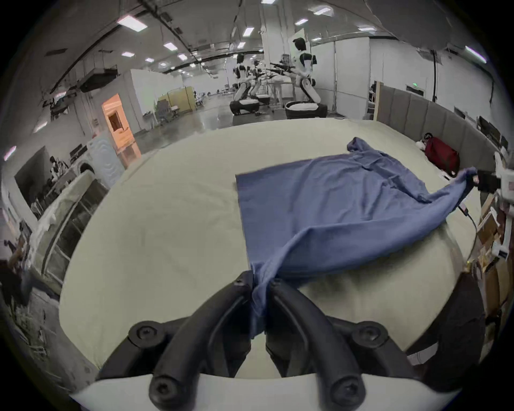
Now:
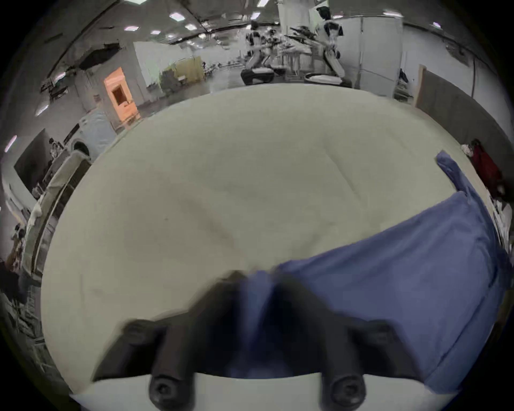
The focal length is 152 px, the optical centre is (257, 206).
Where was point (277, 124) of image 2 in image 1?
[256, 158]
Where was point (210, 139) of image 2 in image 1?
[220, 168]
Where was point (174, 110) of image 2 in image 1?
[185, 146]
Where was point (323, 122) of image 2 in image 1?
[282, 153]
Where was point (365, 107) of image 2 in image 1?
[317, 135]
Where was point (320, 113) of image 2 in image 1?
[282, 148]
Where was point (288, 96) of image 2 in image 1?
[264, 136]
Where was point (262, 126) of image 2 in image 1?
[247, 160]
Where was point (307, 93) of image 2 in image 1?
[278, 131]
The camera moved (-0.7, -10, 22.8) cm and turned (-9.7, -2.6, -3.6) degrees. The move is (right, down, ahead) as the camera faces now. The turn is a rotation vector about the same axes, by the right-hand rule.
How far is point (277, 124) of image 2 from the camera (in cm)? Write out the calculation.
In image 1: (256, 158)
Lens distortion: too large to triangulate
Depth by eye ≈ 27.0 cm
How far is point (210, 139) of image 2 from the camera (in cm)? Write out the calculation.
In image 1: (220, 168)
Lens distortion: too large to triangulate
Depth by eye ≈ 26.2 cm
